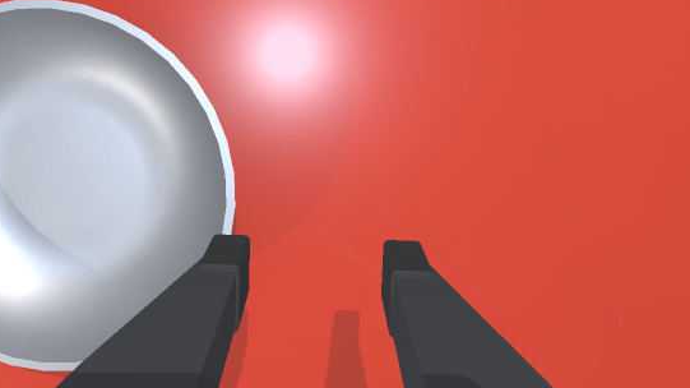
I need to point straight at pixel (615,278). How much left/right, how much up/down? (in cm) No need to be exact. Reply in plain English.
Shift 11 cm to the right and 4 cm down.
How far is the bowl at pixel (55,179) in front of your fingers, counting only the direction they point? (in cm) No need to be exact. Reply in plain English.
That'd be 10 cm.
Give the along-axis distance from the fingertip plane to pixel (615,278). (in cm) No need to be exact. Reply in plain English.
Something like 9 cm.
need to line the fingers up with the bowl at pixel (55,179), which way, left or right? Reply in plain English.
Pretty sure it's left.
